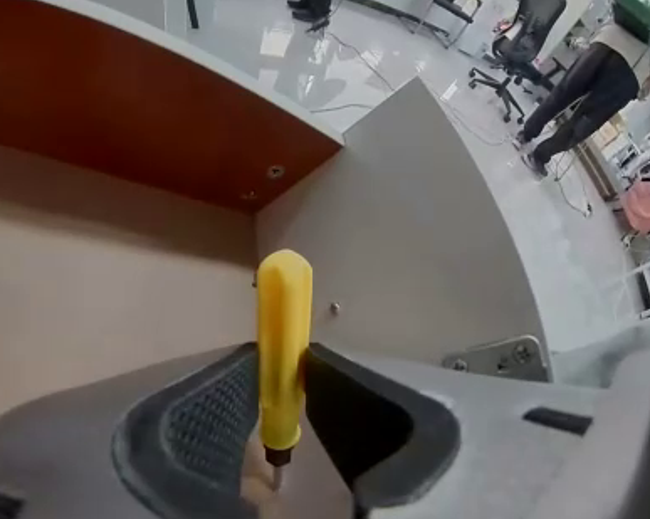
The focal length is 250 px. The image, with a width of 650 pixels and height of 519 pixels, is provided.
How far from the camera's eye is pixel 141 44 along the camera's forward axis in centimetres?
6.4

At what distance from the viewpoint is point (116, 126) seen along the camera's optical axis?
0.318 feet

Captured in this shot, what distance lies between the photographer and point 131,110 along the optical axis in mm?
92

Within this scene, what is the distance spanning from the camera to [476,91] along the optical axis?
72.46 inches

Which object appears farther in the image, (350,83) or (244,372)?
(350,83)

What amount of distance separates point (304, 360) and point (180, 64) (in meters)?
0.143

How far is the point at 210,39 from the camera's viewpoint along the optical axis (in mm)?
869

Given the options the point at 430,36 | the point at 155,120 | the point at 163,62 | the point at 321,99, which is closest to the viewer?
the point at 163,62

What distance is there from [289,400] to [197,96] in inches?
6.03

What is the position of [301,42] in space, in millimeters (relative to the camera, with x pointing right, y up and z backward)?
(-87, 1211, -1115)

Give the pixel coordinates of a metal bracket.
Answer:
(491, 360)

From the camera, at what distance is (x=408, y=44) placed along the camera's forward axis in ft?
5.736

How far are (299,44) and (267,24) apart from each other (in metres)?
0.285

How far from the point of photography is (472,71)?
1992 millimetres

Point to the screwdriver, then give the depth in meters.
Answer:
(284, 350), 0.102 meters

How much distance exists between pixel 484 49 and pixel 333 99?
334.0 centimetres

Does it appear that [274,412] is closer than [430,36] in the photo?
Yes

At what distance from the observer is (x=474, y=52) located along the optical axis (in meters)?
2.543

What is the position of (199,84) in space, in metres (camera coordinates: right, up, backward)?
(-0.058, 0.083, -0.093)
